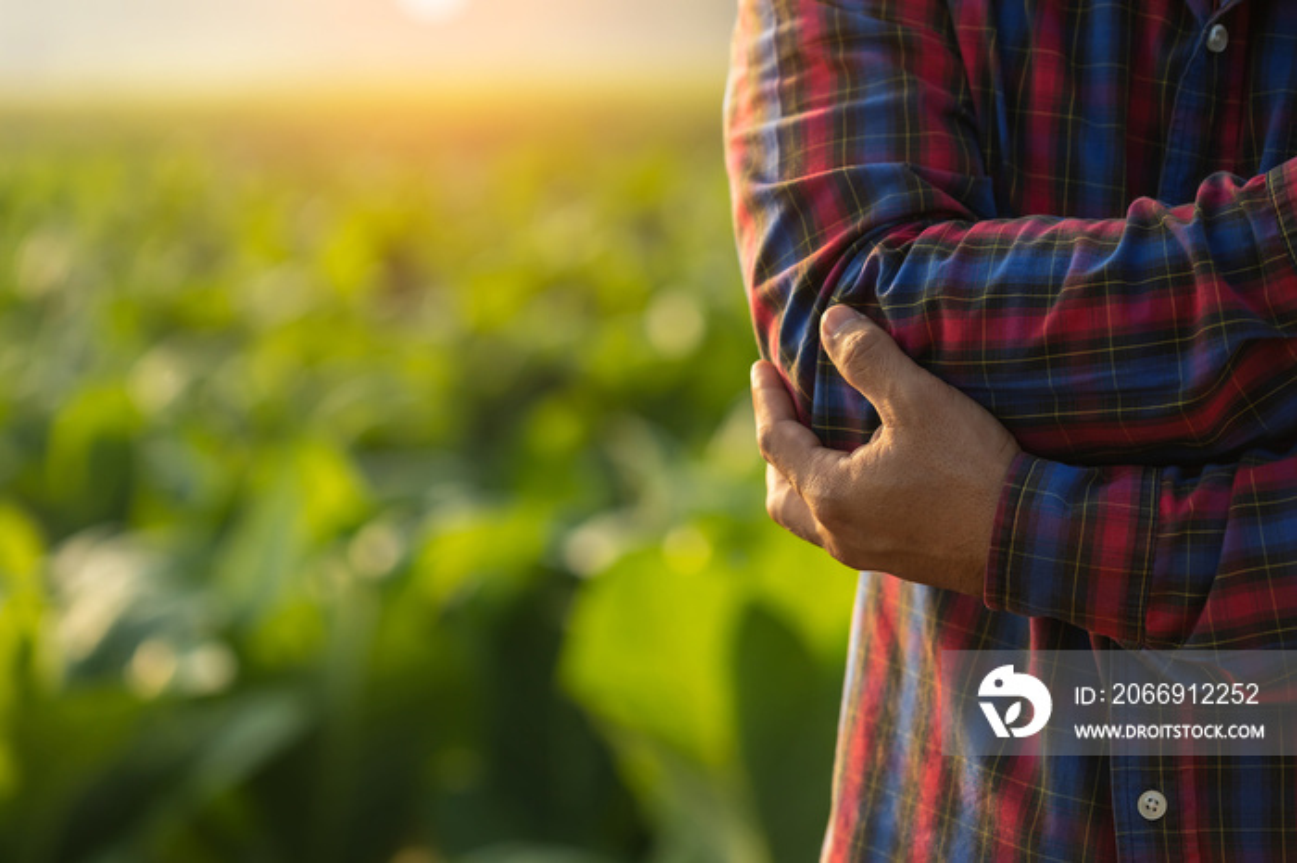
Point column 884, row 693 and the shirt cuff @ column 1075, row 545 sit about 19.3 cm from each other.
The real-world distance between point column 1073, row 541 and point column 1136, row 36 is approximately 23.9 cm.
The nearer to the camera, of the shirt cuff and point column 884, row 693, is the shirt cuff.
